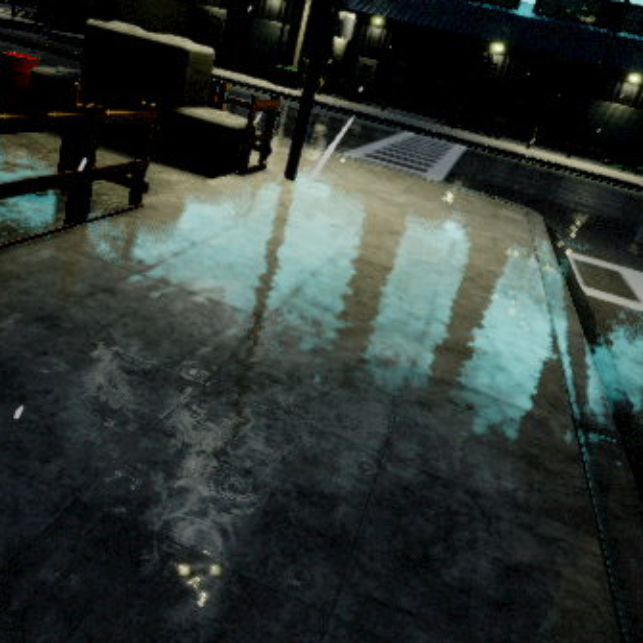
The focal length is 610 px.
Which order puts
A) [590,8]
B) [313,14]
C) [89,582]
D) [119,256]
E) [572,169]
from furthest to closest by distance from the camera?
[590,8], [313,14], [572,169], [119,256], [89,582]

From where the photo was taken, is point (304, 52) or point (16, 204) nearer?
point (16, 204)

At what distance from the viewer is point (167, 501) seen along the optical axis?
302cm

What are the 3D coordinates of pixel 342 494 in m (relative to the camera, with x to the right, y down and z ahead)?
(0.11, 0.91, 3.40)

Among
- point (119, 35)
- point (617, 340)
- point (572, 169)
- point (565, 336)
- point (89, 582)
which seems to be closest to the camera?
point (89, 582)

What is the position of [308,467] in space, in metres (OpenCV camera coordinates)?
(-0.08, 0.80, 3.53)

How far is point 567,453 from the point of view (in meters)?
4.37

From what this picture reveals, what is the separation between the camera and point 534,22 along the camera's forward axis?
138ft

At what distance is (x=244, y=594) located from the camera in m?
2.67

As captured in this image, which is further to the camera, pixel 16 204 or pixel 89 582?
pixel 16 204

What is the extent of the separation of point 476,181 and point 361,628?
662 inches

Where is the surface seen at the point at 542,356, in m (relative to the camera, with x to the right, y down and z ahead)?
(2.06, 0.30, 5.90)

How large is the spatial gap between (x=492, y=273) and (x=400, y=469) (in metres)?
4.97

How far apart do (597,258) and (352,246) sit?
254 inches

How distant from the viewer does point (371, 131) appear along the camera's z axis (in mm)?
24474

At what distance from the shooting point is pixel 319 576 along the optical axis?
9.37 feet

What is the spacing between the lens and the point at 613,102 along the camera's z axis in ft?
143

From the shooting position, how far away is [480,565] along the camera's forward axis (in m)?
3.18

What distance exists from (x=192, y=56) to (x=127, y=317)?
646 centimetres

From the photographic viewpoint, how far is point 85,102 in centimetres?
1004

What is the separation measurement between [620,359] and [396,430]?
13.7 ft

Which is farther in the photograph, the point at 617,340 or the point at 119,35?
the point at 119,35

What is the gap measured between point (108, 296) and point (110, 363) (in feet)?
3.36
